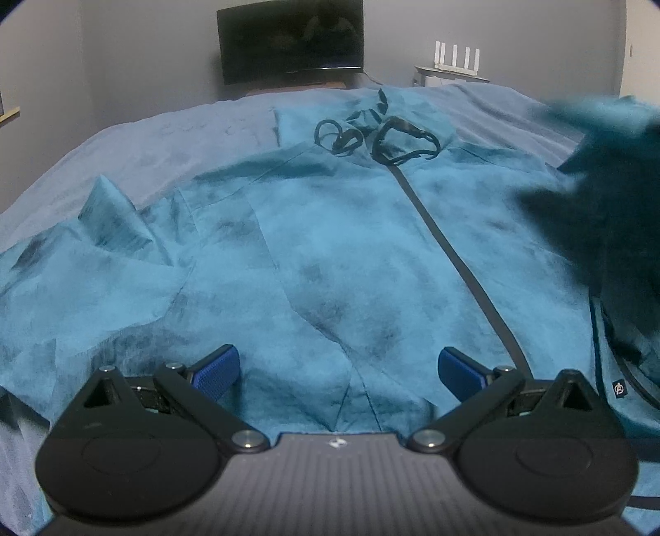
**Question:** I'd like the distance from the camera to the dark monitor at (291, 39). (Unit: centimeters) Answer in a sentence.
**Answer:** In this image, the depth of the dark monitor at (291, 39) is roughly 133.0 cm.

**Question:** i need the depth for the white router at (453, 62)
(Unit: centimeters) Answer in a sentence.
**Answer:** Seen from the camera, the white router at (453, 62) lies at a depth of 153.9 cm.

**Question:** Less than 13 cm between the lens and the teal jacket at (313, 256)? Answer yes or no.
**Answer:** No

